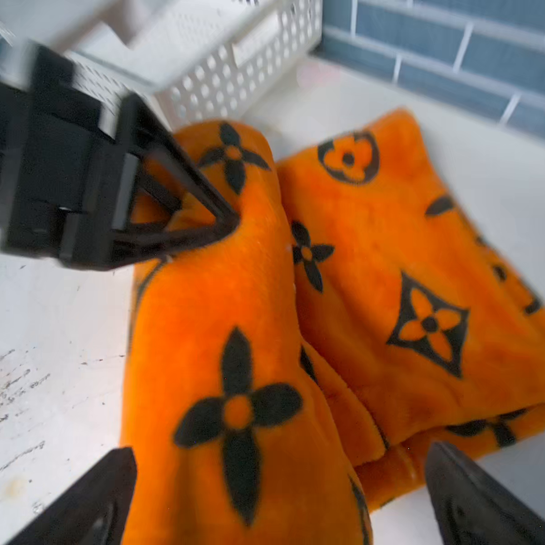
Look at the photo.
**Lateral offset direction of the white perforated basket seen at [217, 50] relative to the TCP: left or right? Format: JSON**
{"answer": "left"}

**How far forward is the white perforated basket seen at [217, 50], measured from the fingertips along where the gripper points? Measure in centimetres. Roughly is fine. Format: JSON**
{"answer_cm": 25}

